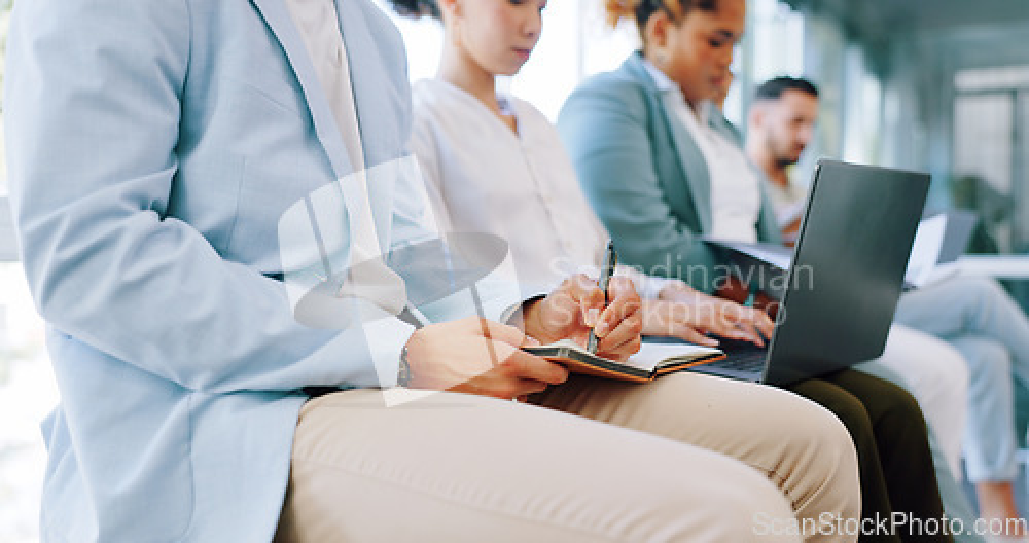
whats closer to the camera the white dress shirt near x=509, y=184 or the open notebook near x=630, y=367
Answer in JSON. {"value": "open notebook"}
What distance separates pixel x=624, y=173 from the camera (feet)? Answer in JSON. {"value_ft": 6.9}
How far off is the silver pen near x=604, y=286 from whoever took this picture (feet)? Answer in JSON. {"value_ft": 4.6}
